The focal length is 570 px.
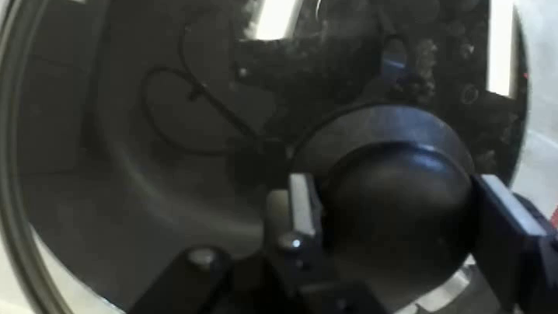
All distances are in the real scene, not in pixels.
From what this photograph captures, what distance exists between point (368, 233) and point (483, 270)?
0.113 ft

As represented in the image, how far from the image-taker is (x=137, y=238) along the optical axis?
197 millimetres

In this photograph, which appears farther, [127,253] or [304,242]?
[127,253]

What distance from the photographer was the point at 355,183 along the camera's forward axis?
14.7 centimetres

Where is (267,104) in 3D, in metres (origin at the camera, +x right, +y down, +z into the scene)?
(-0.004, -0.017, 0.179)

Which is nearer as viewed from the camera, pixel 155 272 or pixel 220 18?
pixel 220 18

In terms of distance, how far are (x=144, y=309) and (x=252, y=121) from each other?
0.294ft

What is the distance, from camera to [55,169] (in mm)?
191

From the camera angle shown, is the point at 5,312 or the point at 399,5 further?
the point at 5,312

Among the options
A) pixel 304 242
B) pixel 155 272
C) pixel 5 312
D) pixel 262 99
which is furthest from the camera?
pixel 5 312

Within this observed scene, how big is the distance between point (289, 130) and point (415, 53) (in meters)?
0.046

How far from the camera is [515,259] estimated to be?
135 millimetres

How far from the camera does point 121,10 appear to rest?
17.4 cm

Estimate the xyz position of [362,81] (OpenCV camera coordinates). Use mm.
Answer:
(26, -24, 176)

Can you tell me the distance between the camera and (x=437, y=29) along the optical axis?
6.84 inches

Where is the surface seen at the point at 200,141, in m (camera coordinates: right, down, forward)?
(-0.025, -0.005, 0.185)

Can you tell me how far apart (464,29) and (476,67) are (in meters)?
0.012

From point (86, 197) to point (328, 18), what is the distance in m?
0.100

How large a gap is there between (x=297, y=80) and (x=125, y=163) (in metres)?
0.064

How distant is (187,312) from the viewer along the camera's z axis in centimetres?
10.1

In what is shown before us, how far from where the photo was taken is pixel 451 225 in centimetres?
15.0

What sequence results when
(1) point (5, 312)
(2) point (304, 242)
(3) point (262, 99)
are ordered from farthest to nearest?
(1) point (5, 312), (3) point (262, 99), (2) point (304, 242)

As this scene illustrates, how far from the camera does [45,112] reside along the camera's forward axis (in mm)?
186
